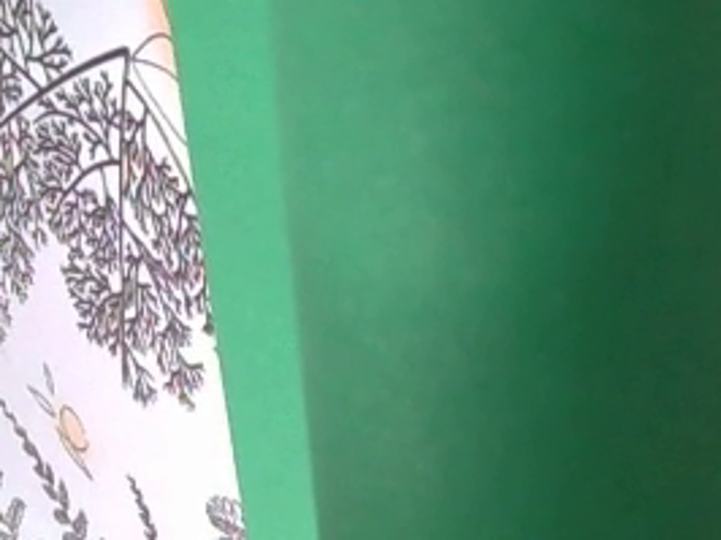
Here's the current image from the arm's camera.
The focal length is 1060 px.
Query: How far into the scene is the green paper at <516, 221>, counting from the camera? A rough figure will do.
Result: 0.04 m
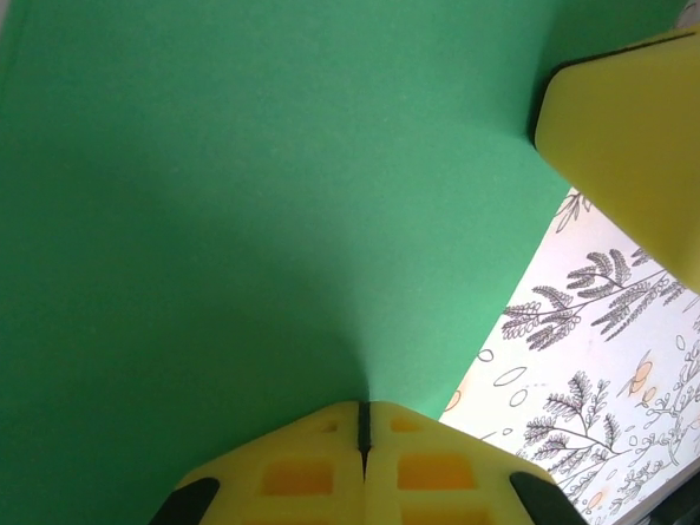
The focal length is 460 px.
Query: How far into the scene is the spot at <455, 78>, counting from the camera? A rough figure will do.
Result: 0.07 m
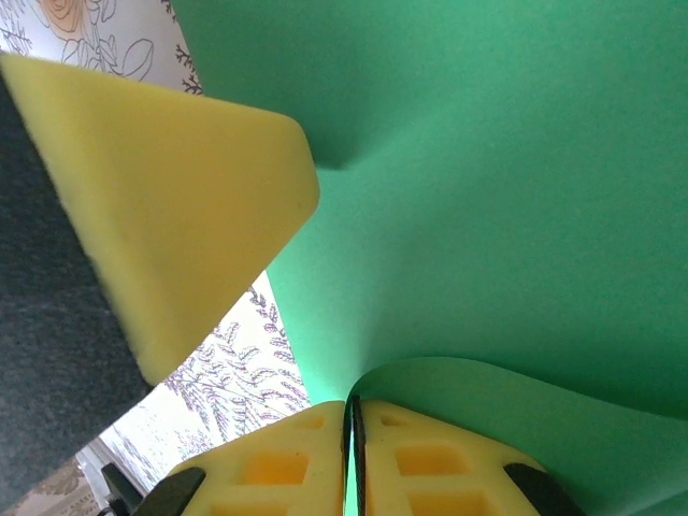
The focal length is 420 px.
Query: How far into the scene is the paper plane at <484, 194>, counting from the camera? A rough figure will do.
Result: 0.06 m
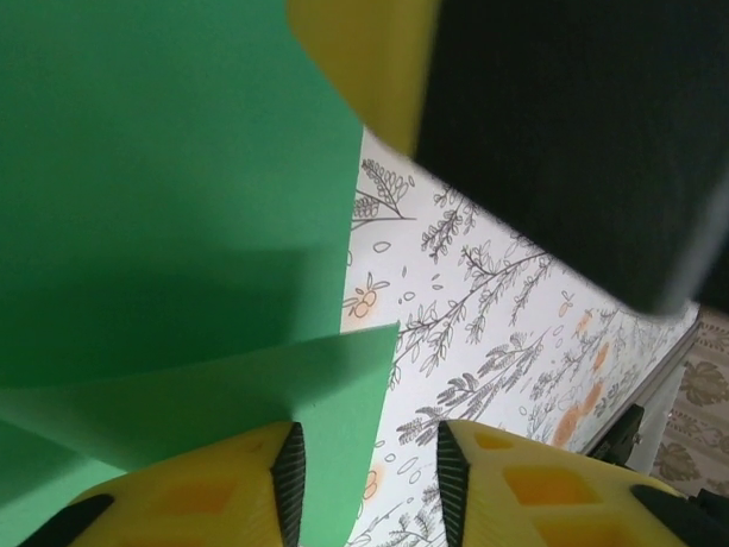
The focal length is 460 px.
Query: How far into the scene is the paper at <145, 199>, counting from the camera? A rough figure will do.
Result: 0.08 m
